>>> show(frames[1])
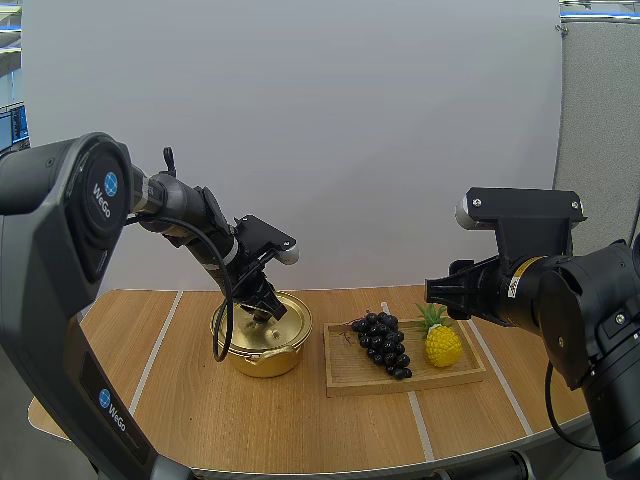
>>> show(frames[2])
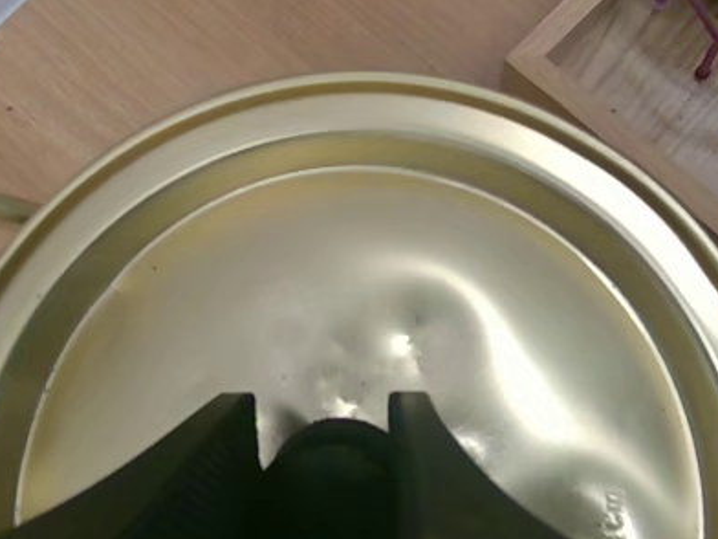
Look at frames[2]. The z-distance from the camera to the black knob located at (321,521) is 11.5 centimeters.
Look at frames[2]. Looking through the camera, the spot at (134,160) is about 15.3 centimeters away.
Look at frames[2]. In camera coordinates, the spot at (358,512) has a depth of 11.4 centimeters.
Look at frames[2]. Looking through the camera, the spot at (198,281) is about 15.2 centimeters away.
